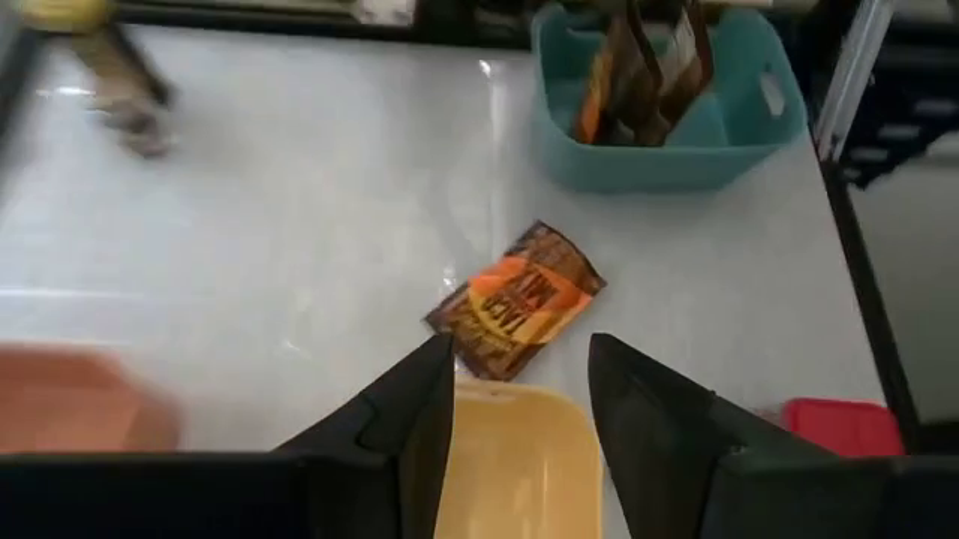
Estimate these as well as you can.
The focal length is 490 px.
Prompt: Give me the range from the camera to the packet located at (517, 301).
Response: 36.6 centimeters

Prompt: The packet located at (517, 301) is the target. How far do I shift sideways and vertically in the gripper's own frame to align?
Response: 1.5 centimeters right / 8.9 centimeters down

